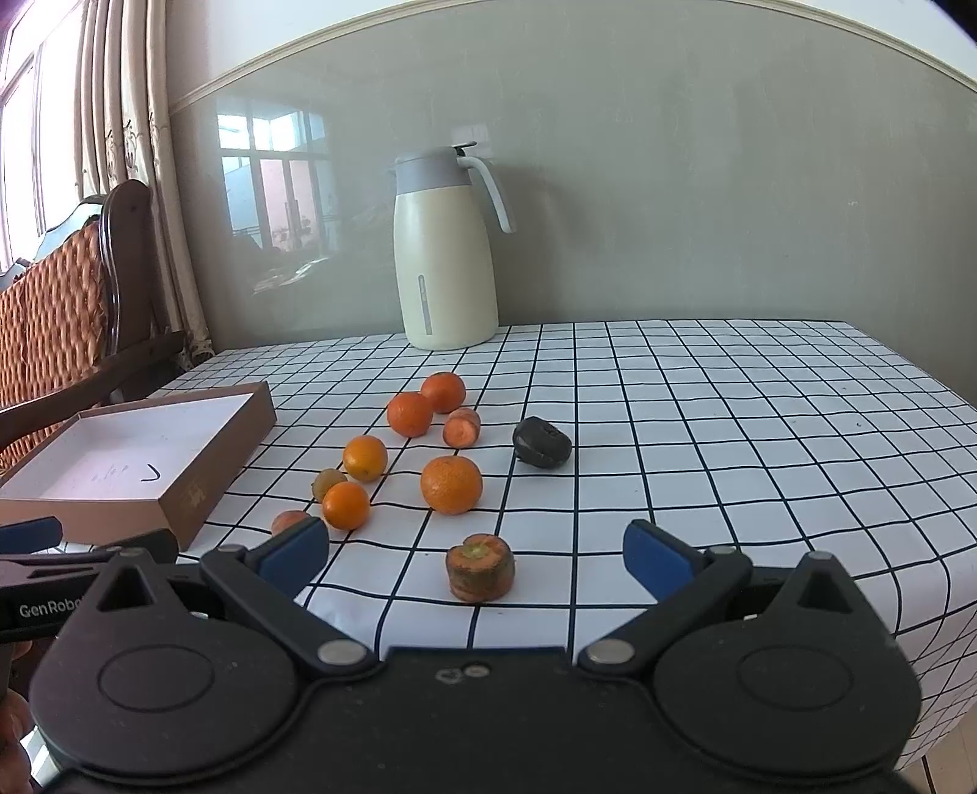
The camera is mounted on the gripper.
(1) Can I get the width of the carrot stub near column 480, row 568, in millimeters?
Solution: Roughly 34 millimeters.
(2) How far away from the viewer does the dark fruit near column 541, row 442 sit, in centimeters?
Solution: Roughly 31.6 centimeters.
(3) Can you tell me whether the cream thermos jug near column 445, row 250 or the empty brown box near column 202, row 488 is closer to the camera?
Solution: The empty brown box.
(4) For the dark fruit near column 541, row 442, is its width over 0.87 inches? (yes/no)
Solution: Yes.
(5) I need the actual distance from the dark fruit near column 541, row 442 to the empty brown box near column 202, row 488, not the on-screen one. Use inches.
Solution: Roughly 10.3 inches.
